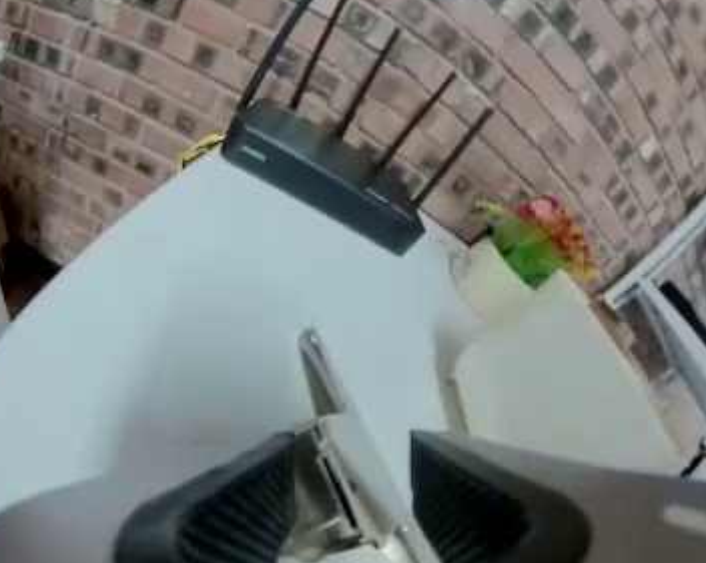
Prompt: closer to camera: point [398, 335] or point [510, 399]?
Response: point [510, 399]

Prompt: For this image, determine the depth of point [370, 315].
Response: approx. 10 in

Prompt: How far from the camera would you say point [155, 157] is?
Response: approx. 19 in

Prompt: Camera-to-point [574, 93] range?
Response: approx. 17 in

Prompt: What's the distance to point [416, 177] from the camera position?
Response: approx. 21 in

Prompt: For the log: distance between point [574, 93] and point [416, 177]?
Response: approx. 13 in

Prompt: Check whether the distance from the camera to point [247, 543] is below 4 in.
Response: yes

